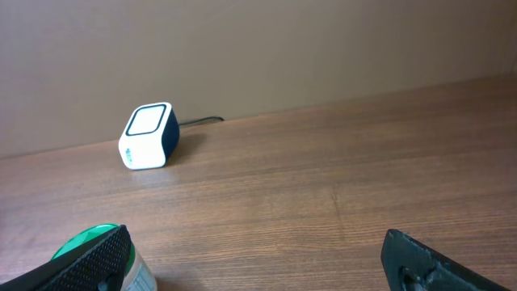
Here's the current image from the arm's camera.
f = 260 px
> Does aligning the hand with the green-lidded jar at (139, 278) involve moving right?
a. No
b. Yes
a
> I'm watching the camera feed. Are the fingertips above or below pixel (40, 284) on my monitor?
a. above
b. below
a
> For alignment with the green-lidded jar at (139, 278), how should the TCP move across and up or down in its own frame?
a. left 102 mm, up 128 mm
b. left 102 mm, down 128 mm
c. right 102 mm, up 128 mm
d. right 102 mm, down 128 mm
b
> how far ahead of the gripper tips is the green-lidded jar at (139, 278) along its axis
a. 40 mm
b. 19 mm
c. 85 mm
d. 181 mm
c
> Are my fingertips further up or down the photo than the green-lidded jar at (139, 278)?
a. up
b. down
a
